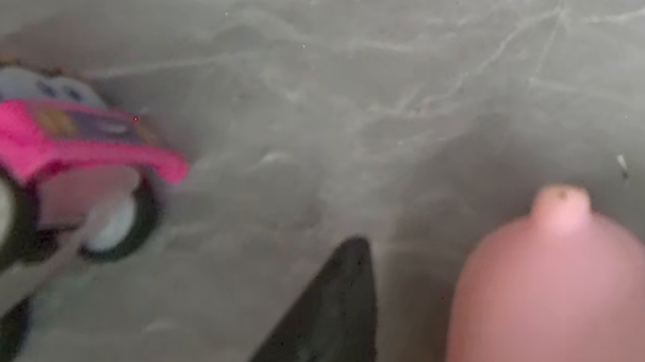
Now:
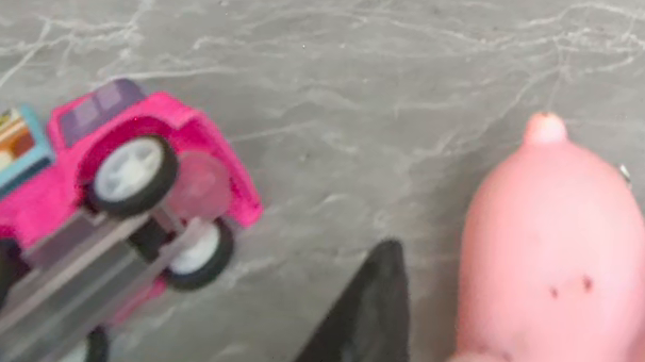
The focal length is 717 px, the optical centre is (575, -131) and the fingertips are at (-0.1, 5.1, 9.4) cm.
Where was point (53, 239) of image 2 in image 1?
out of view
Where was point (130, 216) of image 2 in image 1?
out of view
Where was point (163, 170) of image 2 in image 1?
[20, 213]
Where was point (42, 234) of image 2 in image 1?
out of view
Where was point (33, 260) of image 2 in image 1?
out of view
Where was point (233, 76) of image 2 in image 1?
out of view
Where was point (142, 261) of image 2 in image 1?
[32, 266]
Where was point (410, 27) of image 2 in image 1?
out of view
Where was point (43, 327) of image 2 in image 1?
out of view
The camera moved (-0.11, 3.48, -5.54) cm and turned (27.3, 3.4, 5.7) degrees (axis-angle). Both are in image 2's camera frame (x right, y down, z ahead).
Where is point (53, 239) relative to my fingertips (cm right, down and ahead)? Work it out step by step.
Match in image 1: out of view, so can't triangulate
Depth: about 10.0 cm
Right of the camera: about -7.3 cm
Down from the camera: about 4.8 cm
Offset = (right, down, depth) - fingertips = (-7.3, 4.8, 10.0) - (-0.1, 5.1, 9.4) = (-7.2, -0.3, 0.6) cm
If I closed now, would that point be between the fingertips? no
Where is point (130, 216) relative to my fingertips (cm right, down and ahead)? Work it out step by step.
Match in image 1: out of view, so can't triangulate
Depth: about 10.3 cm
Right of the camera: about -6.4 cm
Down from the camera: about 4.7 cm
Offset = (right, down, depth) - fingertips = (-6.4, 4.7, 10.3) - (-0.1, 5.1, 9.4) = (-6.3, -0.4, 0.9) cm
If I closed now, would that point be between the fingertips? no
